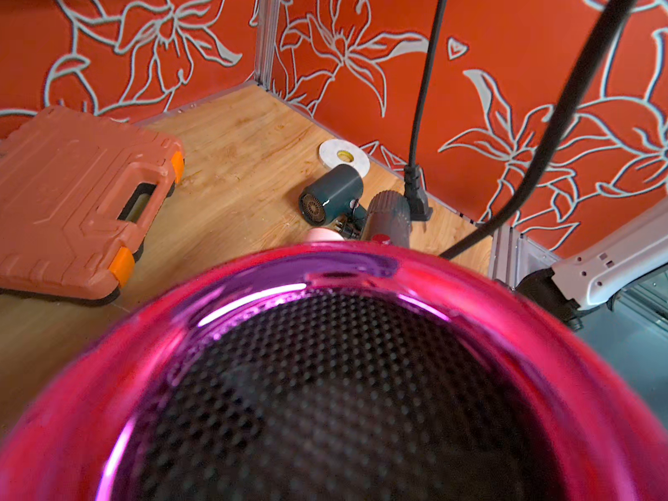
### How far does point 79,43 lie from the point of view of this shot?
Approximately 40.3 cm.

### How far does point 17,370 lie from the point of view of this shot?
Approximately 28.5 cm.

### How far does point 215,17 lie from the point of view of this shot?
Approximately 57.0 cm.

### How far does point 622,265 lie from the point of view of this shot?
Approximately 35.9 cm.

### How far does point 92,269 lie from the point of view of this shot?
Approximately 30.5 cm.

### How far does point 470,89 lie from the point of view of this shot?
Approximately 58.7 cm.

